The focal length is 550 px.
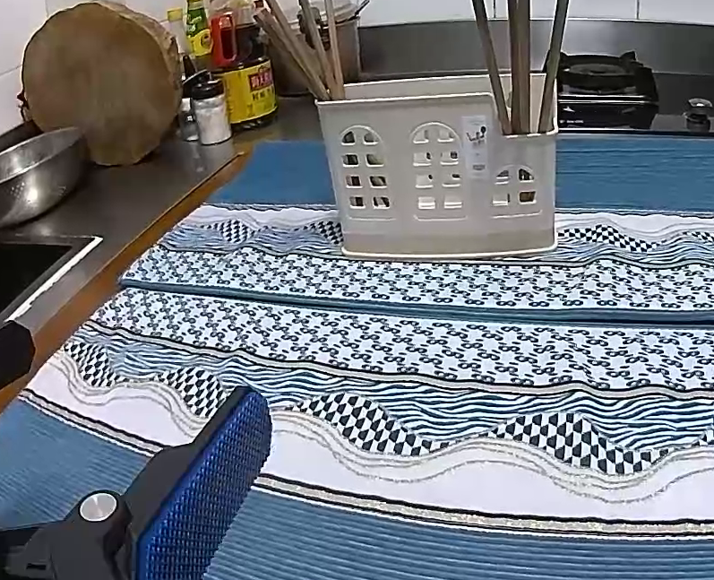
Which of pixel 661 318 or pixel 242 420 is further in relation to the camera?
pixel 661 318

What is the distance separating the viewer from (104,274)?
582 mm

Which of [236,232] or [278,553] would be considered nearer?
[278,553]

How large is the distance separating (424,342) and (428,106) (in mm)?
176

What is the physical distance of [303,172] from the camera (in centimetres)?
68.7

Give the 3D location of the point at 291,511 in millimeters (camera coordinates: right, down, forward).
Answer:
(-41, 123, 292)

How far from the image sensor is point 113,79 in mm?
851

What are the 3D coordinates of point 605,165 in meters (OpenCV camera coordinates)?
(0.272, -0.137, 0.556)

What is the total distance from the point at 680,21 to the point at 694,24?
3.8 cm

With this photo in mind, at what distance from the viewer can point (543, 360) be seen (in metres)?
0.352

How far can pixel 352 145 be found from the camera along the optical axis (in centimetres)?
44.0

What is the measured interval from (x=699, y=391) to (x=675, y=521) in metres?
0.100

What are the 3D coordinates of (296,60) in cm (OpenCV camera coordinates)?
(-5.4, -17.8, 41.0)

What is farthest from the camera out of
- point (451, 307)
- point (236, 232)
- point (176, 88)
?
point (176, 88)

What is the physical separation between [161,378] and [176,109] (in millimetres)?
619

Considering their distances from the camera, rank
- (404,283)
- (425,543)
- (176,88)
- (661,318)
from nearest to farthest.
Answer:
(425,543) → (661,318) → (404,283) → (176,88)

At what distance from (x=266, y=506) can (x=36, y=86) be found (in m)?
0.985

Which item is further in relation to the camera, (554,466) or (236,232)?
(236,232)

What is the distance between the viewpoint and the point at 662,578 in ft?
0.678

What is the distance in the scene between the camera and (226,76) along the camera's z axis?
936 mm

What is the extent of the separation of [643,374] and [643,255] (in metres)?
0.148

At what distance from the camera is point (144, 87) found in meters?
0.845

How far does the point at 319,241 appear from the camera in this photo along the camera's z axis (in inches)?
20.95
